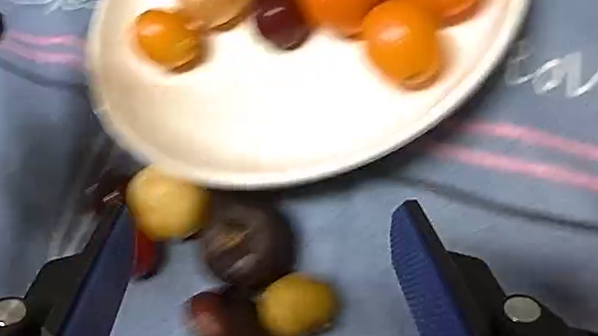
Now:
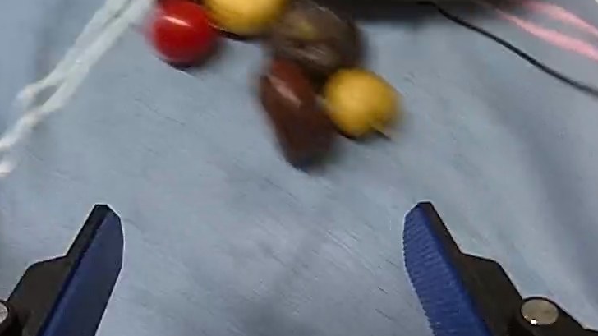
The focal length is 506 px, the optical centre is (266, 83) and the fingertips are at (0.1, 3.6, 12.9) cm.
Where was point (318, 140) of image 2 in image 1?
out of view
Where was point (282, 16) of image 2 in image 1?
[203, 225]
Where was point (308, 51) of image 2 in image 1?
[237, 258]
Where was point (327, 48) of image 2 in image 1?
[255, 252]
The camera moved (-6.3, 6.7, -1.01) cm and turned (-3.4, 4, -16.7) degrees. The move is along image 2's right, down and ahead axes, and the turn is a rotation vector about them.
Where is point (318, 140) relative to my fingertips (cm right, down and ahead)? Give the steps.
Same point in image 1: out of view, so can't triangulate
Estimated depth: about 17.9 cm
Right of the camera = (x - centre x) * depth / focal length = (318 - 266) * 17.9 / 506 = 1.8 cm
Down from the camera = (y - centre y) * depth / focal length = (140 - 83) * 17.9 / 506 = 2.0 cm
Offset = (right, down, depth) - fingertips = (1.8, 2.0, 17.9) - (0.1, 3.6, 12.9) = (1.7, -1.6, 5.0) cm
Between the fingers? no
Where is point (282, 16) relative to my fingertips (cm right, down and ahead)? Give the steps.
Same point in image 1: (203, 225)
Lens distortion: small
Without the rotation = (203, 225) rotated by (3.4, -4, 16.7) degrees = (134, 166)
Parallax in y = 166 - 16 = 150 px
Pixels from centre = 166 - 83 = 83 px
Depth = (focal length * move down - pixels from centre * move ahead) / parallax = (506 * 6.7 - 83 * (-1.01)) / 150 = (3390.2 - (-83.83)) / 150 = 3474.03 / 150 = 23.2 cm
Right of the camera = (x - centre x) * depth / focal length = (282 - 266) * 23.2 / 506 = 0.7 cm
Down from the camera = (y - centre y) * depth / focal length = (16 - 83) * 23.2 / 506 = -3.1 cm
Offset = (right, down, depth) - fingertips = (0.7, -3.1, 23.2) - (0.1, 3.6, 12.9) = (0.6, -6.7, 10.3) cm
Between the fingers? no
